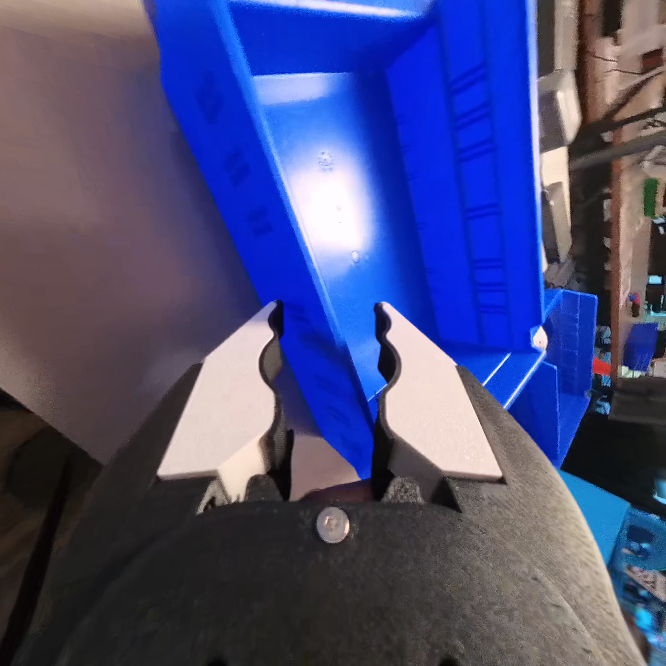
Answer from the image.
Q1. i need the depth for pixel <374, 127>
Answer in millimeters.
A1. Approximately 239 mm

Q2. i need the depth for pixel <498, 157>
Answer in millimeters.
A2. Approximately 216 mm

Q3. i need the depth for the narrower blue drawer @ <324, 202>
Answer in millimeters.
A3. Approximately 221 mm

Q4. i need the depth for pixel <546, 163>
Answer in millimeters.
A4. Approximately 454 mm

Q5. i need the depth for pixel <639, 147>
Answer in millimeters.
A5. Approximately 446 mm

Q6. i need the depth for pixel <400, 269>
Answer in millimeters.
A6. Approximately 279 mm

